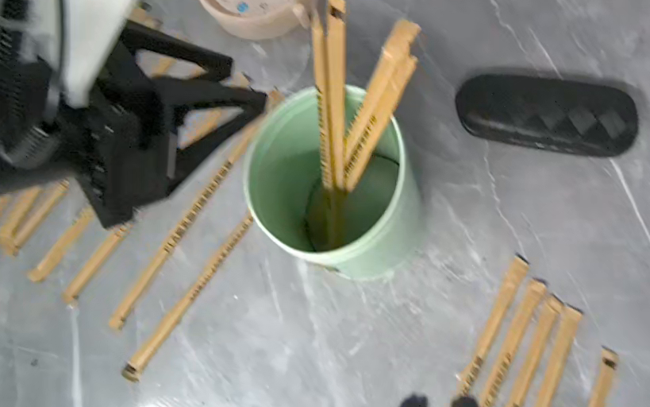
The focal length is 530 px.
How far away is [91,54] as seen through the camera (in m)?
0.260

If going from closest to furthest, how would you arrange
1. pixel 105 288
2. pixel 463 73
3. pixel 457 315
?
pixel 457 315, pixel 463 73, pixel 105 288

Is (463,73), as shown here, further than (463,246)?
Yes

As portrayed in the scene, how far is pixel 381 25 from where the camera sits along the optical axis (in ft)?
1.753

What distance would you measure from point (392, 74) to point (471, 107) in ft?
0.572

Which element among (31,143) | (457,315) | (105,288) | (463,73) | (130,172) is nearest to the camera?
(31,143)

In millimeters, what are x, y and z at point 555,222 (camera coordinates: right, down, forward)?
(208, 16, 455)

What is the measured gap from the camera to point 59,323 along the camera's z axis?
54.0cm

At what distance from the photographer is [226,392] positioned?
0.493m

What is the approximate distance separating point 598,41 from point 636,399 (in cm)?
30.3

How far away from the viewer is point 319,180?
0.453 meters

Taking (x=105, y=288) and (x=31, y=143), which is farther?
(x=105, y=288)

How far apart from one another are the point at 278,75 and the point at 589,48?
31.3 centimetres

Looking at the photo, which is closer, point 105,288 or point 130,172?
point 130,172

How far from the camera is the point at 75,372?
0.527 meters

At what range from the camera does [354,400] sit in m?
0.466

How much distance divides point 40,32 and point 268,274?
293 mm

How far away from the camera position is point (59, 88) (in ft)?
0.858

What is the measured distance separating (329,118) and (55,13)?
0.545 feet

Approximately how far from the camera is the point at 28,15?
0.239m

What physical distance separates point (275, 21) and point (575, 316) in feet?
1.233

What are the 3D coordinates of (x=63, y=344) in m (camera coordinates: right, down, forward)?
(-0.218, 0.108, 0.535)

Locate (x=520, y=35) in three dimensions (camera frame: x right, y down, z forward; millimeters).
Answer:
(198, -158, 497)
